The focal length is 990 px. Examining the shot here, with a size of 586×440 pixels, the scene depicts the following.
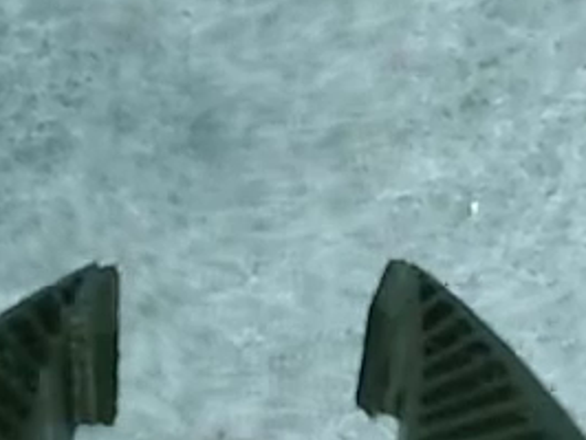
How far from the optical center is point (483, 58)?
0.148 metres

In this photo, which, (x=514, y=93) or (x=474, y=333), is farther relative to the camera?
(x=514, y=93)

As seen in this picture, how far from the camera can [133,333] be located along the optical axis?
15.3cm

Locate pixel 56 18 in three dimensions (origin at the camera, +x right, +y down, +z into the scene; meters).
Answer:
(-0.034, -0.029, 0.140)

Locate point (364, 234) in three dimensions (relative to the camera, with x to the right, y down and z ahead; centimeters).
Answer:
(1.1, 0.2, 15.3)

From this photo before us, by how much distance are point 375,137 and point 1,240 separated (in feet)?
0.192

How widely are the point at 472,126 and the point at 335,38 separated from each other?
0.96 inches

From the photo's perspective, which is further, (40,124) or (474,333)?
(40,124)

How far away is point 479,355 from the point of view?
0.113 m

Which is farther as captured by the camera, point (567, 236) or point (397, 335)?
point (567, 236)

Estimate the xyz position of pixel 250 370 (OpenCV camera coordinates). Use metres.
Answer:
(-0.007, 0.023, 0.156)

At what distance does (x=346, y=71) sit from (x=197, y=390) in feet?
0.178

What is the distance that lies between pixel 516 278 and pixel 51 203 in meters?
0.072

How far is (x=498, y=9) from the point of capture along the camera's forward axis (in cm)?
14.7

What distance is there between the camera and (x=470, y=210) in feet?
0.506

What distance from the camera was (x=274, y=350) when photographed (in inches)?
6.15

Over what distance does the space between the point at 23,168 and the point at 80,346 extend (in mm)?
42

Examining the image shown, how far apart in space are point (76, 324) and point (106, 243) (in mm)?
38

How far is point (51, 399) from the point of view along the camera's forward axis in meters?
0.103

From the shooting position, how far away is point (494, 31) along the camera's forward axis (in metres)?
0.148

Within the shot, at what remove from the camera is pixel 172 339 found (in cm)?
15.4
